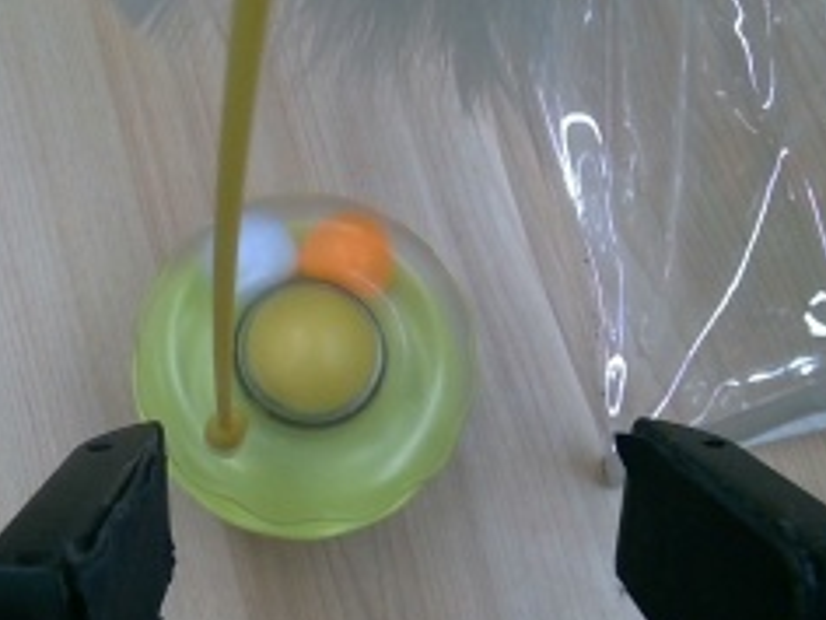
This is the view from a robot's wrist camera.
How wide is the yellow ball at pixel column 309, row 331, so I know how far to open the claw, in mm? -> 34 millimeters
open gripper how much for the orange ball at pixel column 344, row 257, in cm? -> 2.3 centimeters
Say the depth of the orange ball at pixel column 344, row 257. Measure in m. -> 0.190 meters
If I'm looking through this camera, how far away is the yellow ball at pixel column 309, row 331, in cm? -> 18.0 centimeters
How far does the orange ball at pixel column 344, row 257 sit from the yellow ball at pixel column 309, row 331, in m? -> 0.023 meters
